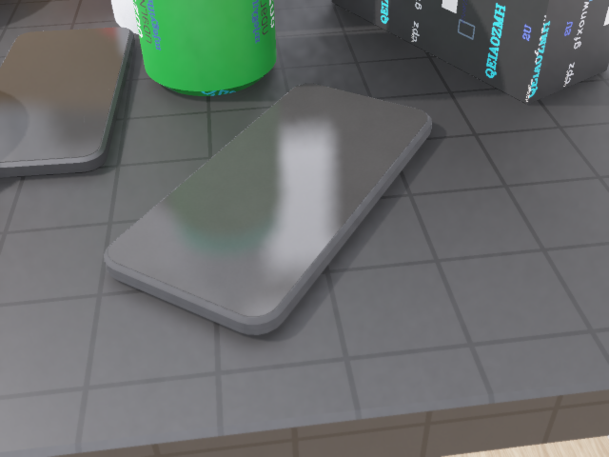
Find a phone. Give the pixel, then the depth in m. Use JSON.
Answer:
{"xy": [269, 208], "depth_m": 0.271}

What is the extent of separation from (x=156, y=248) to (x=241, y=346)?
52 millimetres

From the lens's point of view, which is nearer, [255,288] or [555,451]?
[255,288]

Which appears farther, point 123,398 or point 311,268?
point 311,268

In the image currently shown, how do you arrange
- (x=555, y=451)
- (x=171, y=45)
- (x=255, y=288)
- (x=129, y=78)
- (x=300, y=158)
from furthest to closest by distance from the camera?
(x=555, y=451)
(x=129, y=78)
(x=171, y=45)
(x=300, y=158)
(x=255, y=288)

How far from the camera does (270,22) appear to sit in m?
0.353

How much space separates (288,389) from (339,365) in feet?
0.061

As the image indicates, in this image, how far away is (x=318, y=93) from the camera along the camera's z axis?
340 mm

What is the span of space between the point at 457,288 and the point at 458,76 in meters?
0.162

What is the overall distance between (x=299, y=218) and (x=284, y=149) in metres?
0.049

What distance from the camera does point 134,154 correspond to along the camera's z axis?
1.040 feet

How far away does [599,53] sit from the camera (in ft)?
1.167

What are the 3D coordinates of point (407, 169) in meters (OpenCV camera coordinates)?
(0.045, -0.026, 0.303)

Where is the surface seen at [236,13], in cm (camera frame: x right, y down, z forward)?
(-3.2, -10.2, 33.0)

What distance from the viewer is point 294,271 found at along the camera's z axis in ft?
0.796

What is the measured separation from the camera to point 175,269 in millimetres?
245

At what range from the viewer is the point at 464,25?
358 millimetres

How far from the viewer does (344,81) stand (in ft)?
1.204
